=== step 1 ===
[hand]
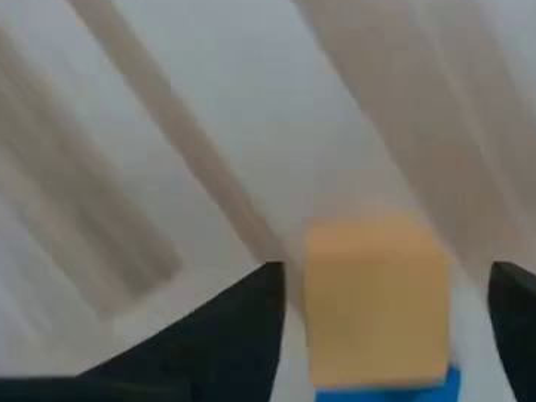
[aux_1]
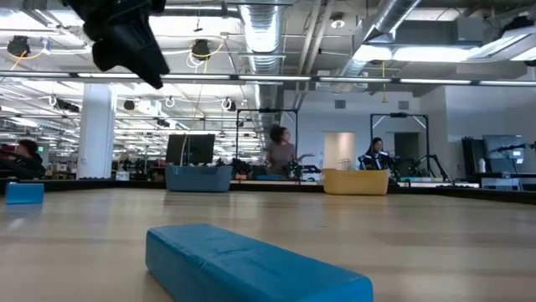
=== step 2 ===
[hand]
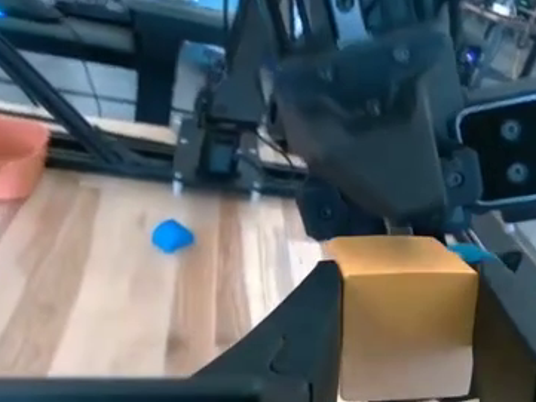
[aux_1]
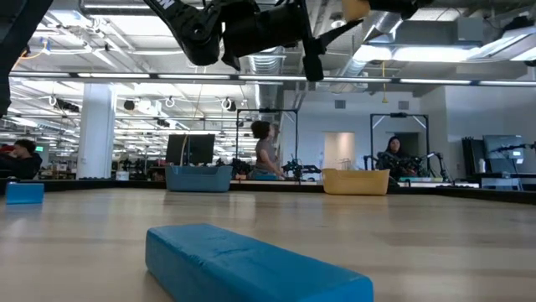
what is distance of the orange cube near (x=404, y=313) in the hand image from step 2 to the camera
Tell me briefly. 9.4 cm, roughly.
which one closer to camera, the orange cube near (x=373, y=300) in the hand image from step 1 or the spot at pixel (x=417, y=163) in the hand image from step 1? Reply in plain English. The orange cube near (x=373, y=300) in the hand image from step 1, by the look of it.
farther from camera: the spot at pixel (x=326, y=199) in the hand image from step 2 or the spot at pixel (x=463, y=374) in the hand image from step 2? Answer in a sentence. The spot at pixel (x=326, y=199) in the hand image from step 2, it's more distant.
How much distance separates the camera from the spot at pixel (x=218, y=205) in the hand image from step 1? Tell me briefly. About 12.1 cm.
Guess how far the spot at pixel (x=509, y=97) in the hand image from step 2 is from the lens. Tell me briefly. Estimated at 18.4 cm.
